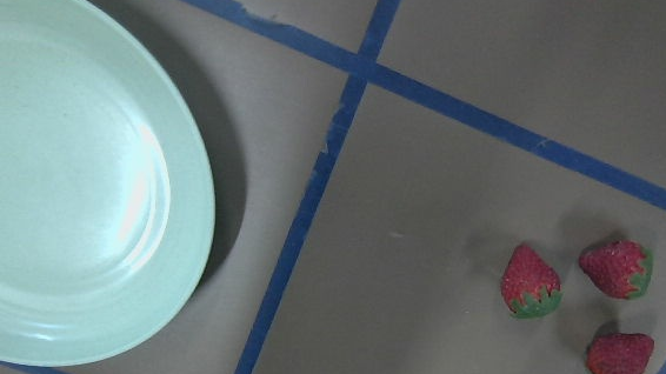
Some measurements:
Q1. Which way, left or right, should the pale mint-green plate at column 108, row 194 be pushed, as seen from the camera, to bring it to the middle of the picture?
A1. right

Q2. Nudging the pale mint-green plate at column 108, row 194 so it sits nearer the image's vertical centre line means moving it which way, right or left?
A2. right

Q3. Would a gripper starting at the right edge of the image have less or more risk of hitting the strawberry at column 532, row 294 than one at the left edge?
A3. more

